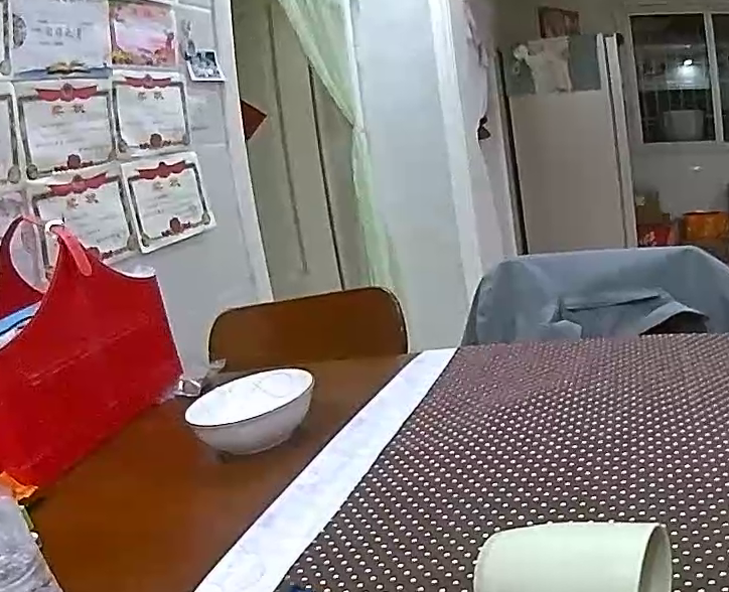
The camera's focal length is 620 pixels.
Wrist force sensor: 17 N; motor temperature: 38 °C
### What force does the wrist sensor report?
17 N

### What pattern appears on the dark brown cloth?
Small, light-coloured dots

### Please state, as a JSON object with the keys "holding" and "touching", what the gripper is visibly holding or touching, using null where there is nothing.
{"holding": null, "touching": null}

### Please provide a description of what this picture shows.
The picture shows a domestic room with a wooden table bearing a white bowl, a red bag, a partly laid dark cloth and a pale green cup, with chairs and certificates on the wall beyond.

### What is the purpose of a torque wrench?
A torque wrench is used to tighten a fastener to a specified torque.

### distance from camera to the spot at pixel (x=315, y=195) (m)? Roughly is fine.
Depth: 2.6 metres.

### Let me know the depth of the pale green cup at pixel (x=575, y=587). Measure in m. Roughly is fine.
0.3 metres from the camera.

